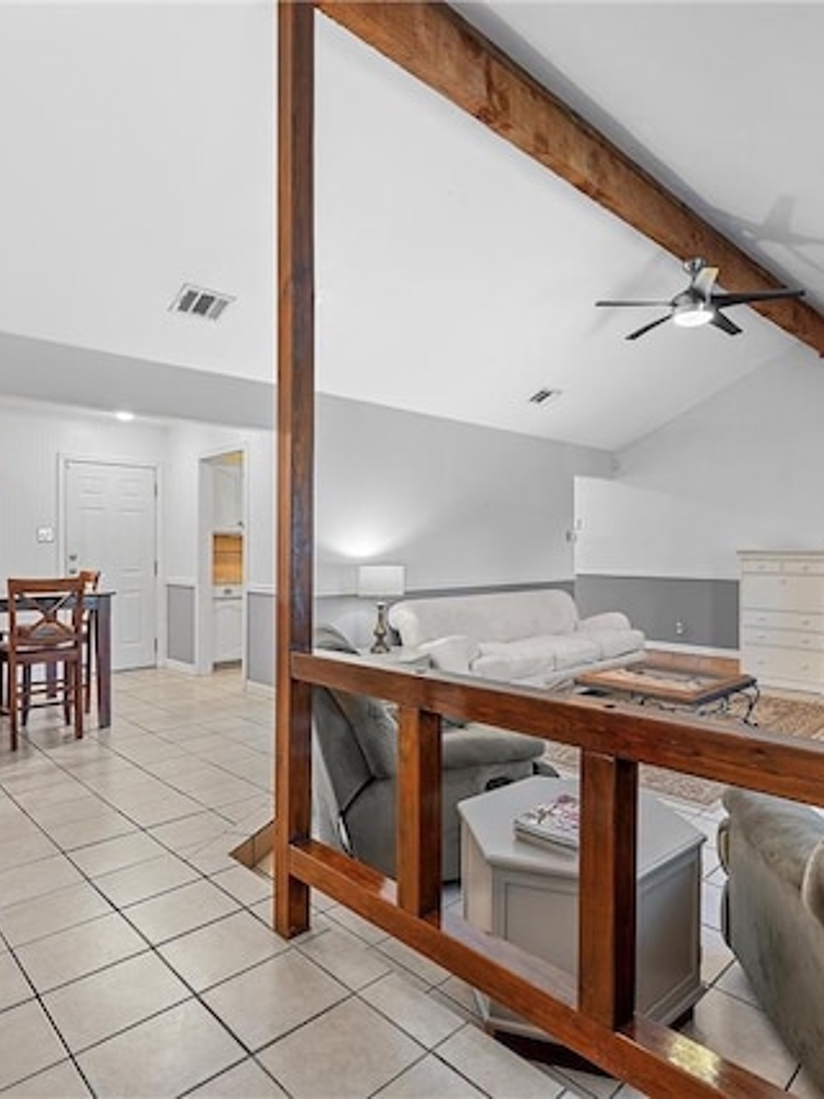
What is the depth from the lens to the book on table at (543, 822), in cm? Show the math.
Opposite edges: (514, 822), (579, 822)
Actual span across the view ≈ 17.6 cm
Span in pixels = 579 - 514 = 65 px
Focal length ≈ 700 px
Distance = focal length · actual span / span in pixels = 700 · 17.6 / 65 = 189.5 cm
